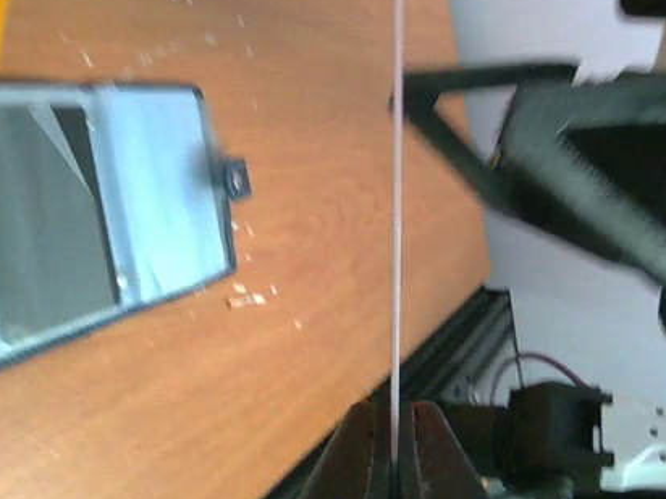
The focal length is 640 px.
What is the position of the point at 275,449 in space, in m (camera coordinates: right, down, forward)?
(-0.033, 0.118, 0.383)

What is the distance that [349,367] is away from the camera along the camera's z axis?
1.532 ft

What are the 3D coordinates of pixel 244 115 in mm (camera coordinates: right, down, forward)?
(-52, -81, 380)

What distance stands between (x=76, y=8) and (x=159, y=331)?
152 mm

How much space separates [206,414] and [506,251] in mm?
576

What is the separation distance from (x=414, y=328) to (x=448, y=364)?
0.082 meters

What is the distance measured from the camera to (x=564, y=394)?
498 mm

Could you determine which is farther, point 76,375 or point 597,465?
point 597,465

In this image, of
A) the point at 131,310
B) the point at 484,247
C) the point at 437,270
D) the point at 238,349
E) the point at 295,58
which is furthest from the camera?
the point at 484,247

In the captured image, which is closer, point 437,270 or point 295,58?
point 295,58

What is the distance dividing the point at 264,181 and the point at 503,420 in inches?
11.58

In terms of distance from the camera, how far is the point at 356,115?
504 millimetres

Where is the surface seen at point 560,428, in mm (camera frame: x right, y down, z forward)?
(175, 138, 484)

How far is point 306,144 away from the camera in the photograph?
43.7 cm

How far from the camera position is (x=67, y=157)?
0.850ft

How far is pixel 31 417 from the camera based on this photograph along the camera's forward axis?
0.253 m

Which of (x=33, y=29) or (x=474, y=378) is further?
(x=474, y=378)

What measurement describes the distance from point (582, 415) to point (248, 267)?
0.293 metres

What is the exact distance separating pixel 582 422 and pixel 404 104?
14.55 inches

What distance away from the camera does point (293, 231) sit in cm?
41.6

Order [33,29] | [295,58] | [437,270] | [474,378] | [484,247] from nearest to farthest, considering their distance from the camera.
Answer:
[33,29], [295,58], [437,270], [474,378], [484,247]

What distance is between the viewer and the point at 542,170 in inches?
6.23

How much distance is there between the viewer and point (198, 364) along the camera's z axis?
33.2 cm
